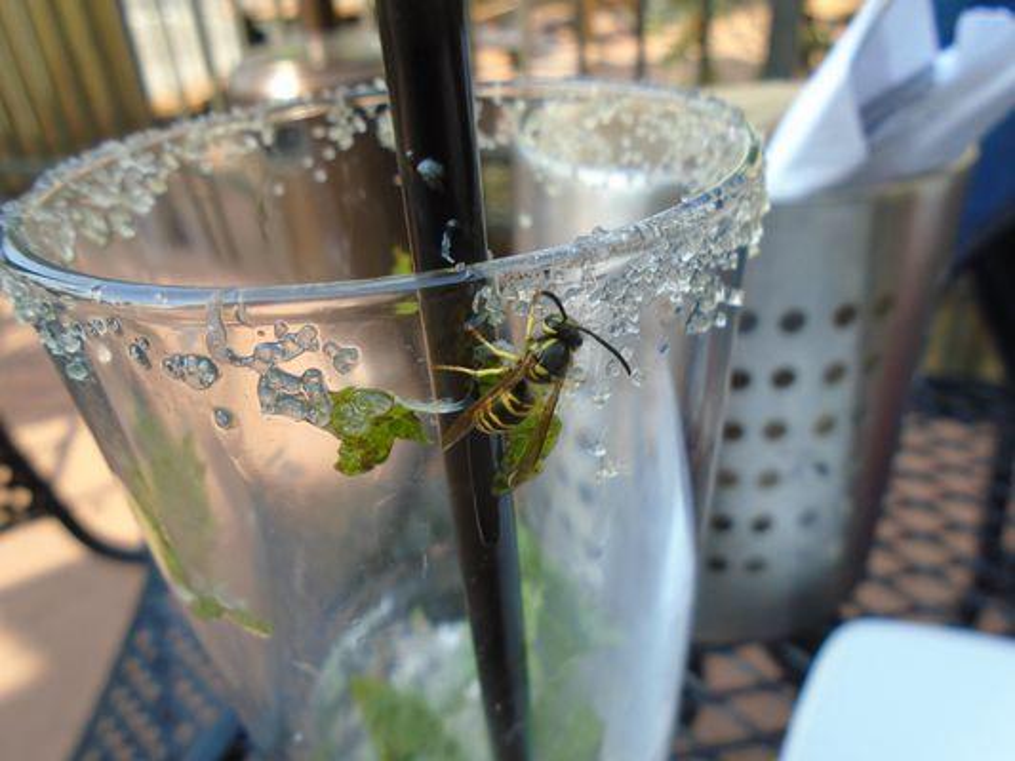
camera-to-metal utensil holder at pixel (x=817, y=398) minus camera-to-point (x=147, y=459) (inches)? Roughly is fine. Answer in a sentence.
Relative to point (x=147, y=459), the metal utensil holder at pixel (x=817, y=398) is further back by 4 inches.

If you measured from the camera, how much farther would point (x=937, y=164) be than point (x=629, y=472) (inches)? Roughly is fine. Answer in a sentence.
Relative to point (x=629, y=472), point (x=937, y=164) is further back by 3 inches.

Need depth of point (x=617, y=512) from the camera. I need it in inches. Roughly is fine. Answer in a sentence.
The camera is separated from point (x=617, y=512) by 10 inches.

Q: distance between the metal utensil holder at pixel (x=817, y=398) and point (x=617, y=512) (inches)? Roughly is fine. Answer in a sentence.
Between the metal utensil holder at pixel (x=817, y=398) and point (x=617, y=512), the distance is 4 inches.

